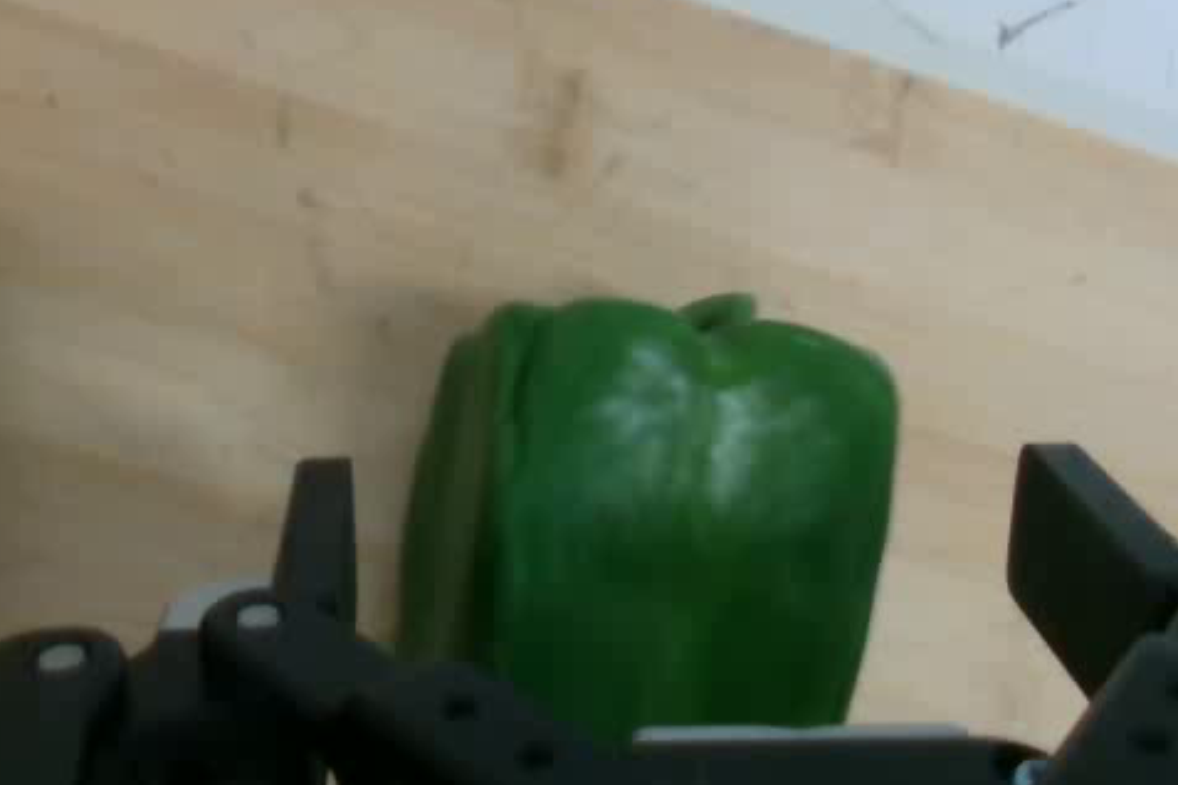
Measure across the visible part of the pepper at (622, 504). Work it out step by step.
Real span ≈ 7.4 cm
Opposite edges: (416, 465), (884, 555)
Apparent span = √((884 − 416)² + (555 − 465)²) = 477 px
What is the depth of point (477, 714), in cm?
11.4
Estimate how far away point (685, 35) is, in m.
0.28
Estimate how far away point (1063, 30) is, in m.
0.30
